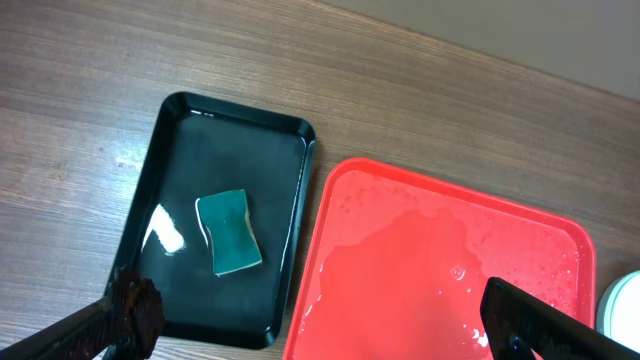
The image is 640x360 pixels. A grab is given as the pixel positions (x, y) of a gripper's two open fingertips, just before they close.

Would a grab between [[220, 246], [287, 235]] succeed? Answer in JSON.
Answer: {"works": false, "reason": "finger_hits_object"}

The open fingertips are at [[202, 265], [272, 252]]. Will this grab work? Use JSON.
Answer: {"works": true}

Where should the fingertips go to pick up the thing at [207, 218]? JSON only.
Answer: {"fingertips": [[197, 240], [260, 223]]}

